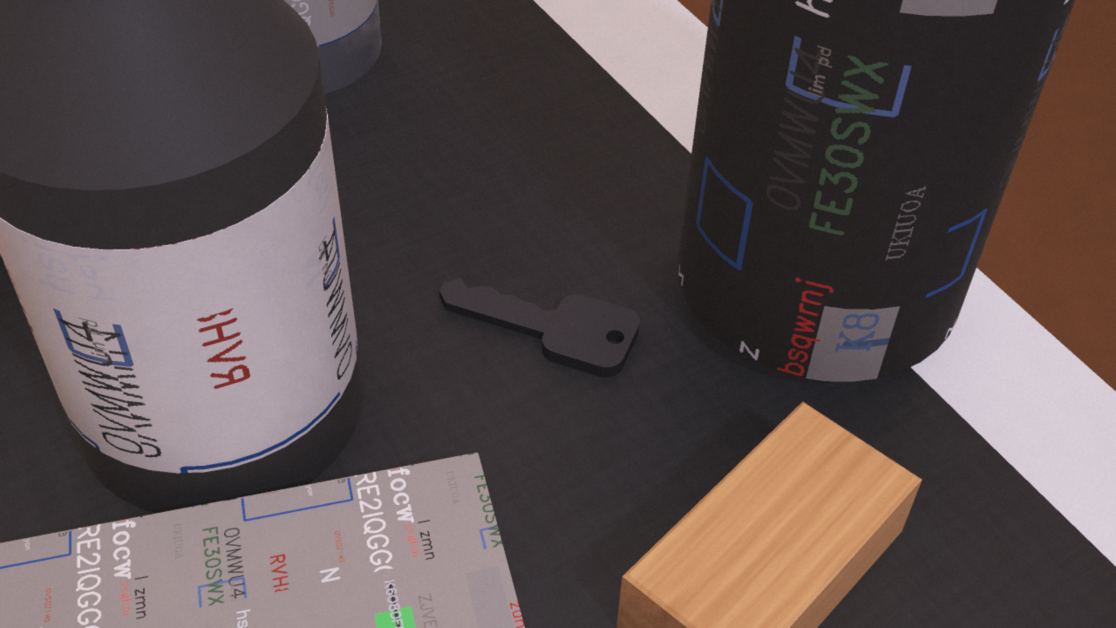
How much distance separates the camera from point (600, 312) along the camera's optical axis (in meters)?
0.283

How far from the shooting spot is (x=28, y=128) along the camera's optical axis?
0.185 m

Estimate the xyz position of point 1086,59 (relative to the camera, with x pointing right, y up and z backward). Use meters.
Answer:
(0.655, 0.315, -1.587)

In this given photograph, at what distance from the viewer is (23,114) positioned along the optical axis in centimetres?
18.5

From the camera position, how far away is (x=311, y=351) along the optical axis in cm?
23.2

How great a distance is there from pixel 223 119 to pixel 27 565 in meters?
0.092

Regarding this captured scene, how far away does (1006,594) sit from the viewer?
24.0 centimetres

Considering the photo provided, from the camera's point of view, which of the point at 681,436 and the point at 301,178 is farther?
the point at 681,436

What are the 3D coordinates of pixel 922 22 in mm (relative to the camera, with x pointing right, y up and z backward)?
(58, 46, -203)

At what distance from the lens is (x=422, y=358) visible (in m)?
0.277

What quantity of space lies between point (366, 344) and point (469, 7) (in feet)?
0.432

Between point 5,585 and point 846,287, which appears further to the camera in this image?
point 846,287

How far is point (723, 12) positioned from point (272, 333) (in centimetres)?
9.8

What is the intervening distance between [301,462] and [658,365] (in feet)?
0.260

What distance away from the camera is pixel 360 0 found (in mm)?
330

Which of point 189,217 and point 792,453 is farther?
point 792,453

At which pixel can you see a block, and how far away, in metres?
(774, 535), 0.226 metres

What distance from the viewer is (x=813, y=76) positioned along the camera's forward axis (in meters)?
0.217
